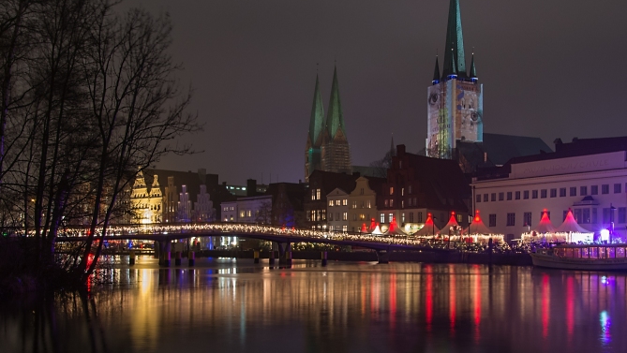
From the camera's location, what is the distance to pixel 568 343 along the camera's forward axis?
59.3 ft

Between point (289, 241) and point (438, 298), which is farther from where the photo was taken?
point (289, 241)

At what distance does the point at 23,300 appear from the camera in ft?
91.4

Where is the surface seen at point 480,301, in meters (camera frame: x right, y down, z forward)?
(6.07, 4.53, 30.47)

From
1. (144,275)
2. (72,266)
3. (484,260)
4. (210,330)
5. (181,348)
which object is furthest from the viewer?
(484,260)

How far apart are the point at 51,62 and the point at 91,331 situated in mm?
11636

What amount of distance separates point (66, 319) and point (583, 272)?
152ft

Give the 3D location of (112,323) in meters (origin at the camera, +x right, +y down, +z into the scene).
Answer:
(-5.11, 3.76, 21.89)

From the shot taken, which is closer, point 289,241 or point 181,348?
point 181,348

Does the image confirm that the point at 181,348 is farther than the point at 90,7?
No

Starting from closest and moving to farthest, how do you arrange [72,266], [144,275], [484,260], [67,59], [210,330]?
[210,330]
[67,59]
[72,266]
[144,275]
[484,260]

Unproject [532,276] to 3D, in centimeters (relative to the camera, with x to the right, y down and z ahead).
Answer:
(1367, 626, 5210)

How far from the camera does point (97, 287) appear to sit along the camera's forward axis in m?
37.8

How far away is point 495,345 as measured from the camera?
17740 millimetres

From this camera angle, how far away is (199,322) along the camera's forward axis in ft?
73.3

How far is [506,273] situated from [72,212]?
31.7m

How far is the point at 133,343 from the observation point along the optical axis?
1786 centimetres

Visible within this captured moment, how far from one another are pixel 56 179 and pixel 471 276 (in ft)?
91.2

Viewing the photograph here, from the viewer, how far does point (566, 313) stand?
25.7 m

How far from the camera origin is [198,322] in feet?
73.2

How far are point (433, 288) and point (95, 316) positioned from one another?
60.3ft

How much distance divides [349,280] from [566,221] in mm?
32434

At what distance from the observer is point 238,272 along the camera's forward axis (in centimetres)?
6111
